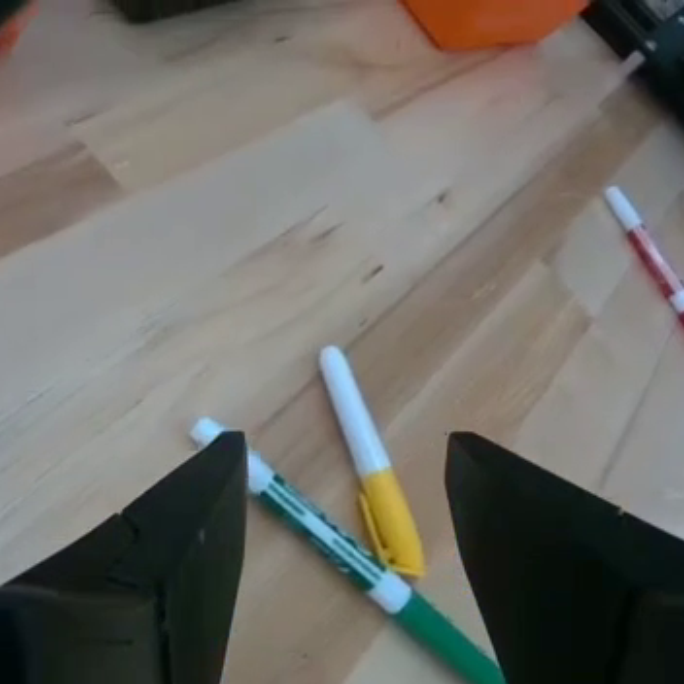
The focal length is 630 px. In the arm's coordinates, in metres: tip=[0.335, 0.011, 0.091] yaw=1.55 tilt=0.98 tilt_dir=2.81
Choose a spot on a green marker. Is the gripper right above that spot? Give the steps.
Green marker: pixel (383, 585)
Going straight down, the gripper lands at: (189, 585)
Gap right in the image ≈ 0.063 m
Gap up in the image ≈ 0.004 m
Image right, in the arm's axes = (cos(yaw), sin(yaw)) = (cos(1.55), sin(1.55)) = (0.021, 1.000)
Image up, in the arm's axes = (-sin(yaw), cos(yaw)) = (-1.000, 0.021)
Move = gap right × image right + gap up × image up = 0.063 × (0.021, 1.000) + 0.004 × (-1.000, 0.021) = (-0.003, 0.063) m
Goal = tip + move = (0.335, 0.011) + (-0.003, 0.063) = (0.332, 0.074) m
Length of the move = √((-0.003)² + 0.063²) = 0.063 m
Lined up (within 0.02 m)? 0.063 ≥ 0.02, so no
